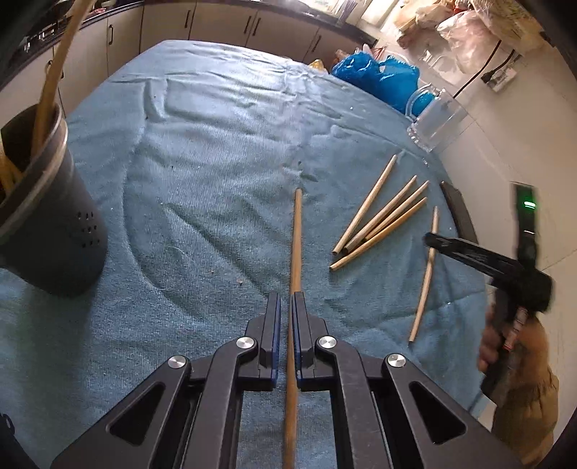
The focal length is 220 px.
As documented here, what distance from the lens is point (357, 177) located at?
0.247m

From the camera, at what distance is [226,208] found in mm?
166

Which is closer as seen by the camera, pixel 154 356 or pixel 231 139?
pixel 154 356

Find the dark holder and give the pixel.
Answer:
(54,231)

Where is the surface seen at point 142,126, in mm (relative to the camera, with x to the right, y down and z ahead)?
(-147, -118, 169)

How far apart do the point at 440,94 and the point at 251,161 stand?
445mm

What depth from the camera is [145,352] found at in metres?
0.104

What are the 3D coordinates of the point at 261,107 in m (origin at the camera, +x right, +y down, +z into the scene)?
(-0.032, -0.169, 0.242)

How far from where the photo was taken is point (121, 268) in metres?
0.118

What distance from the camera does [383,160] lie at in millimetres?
294

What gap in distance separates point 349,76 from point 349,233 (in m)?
0.678

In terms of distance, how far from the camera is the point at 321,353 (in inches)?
2.89

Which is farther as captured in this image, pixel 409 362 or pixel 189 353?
pixel 189 353

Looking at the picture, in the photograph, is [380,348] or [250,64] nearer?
[380,348]

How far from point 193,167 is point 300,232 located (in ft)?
0.354

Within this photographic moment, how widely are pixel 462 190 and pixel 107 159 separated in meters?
0.729

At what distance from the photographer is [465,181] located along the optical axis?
0.452m

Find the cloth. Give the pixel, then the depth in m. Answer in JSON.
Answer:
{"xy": [202, 152], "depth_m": 0.182}

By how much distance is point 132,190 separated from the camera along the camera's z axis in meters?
0.142
